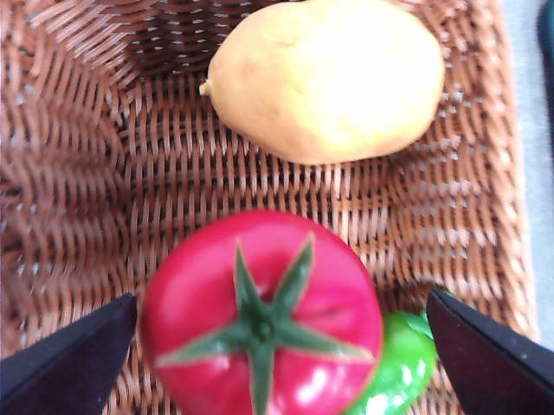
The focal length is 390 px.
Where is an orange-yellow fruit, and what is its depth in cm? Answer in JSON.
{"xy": [333, 78], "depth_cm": 13.5}
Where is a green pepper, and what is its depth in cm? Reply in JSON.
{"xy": [398, 367], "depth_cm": 16.4}
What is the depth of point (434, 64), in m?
0.152
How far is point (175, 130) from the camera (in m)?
0.192
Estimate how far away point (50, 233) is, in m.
0.148
